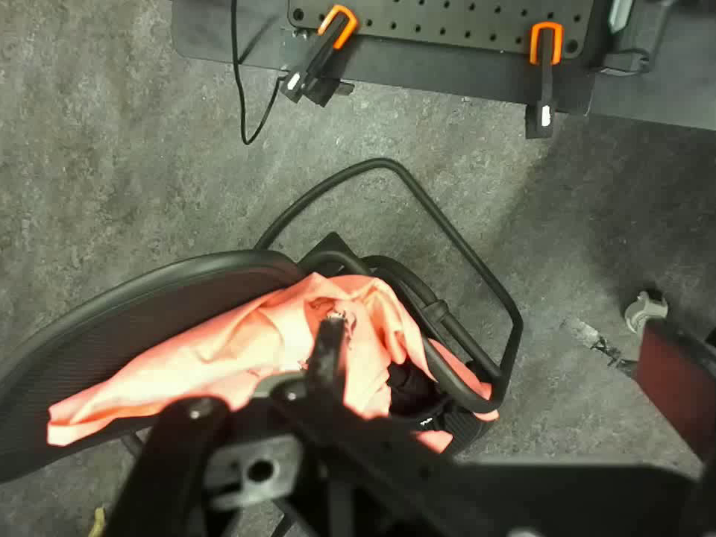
which one closer to camera, pixel (466,359) or pixel (1,86)?
Options: pixel (466,359) | pixel (1,86)
pixel (466,359)
i need the depth for pixel (125,153)
Options: 30.3 ft | 9.7 ft | 5.5 ft | 17.1 ft
5.5 ft
Which has more distance from the camera: pixel (606,340) or pixel (180,231)?
Options: pixel (606,340) | pixel (180,231)
pixel (180,231)
